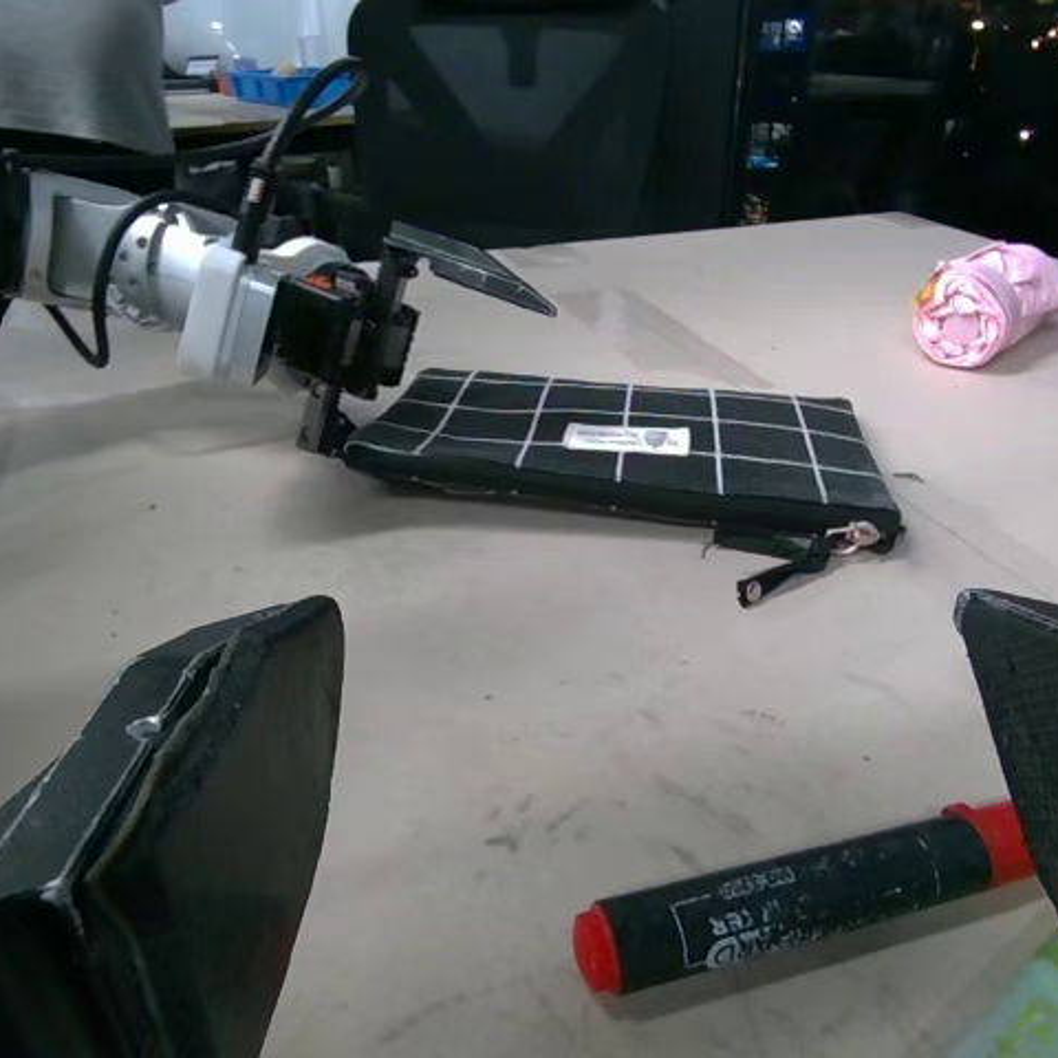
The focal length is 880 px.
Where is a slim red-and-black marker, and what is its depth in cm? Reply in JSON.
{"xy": [675, 931], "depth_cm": 17.8}
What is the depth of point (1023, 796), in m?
0.088
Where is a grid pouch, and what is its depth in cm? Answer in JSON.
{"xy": [768, 468], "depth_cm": 35.8}
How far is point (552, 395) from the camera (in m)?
0.418
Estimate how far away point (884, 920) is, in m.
0.193
